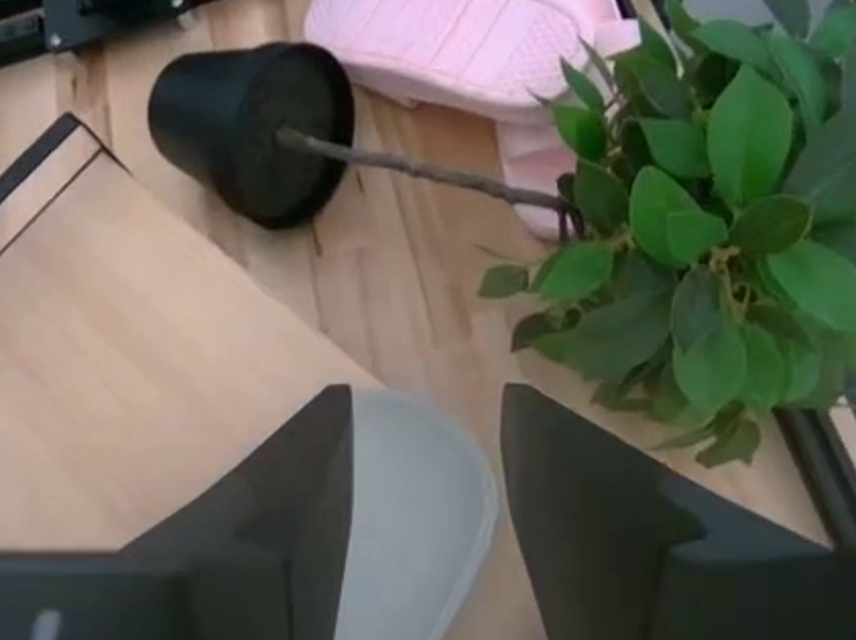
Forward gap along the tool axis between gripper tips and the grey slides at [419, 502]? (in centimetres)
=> 9.5 centimetres
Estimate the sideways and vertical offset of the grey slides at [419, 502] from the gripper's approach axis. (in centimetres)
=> 0.6 centimetres right, then 9.4 centimetres down
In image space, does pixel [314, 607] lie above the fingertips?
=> no
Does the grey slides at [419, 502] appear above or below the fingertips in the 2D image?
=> below
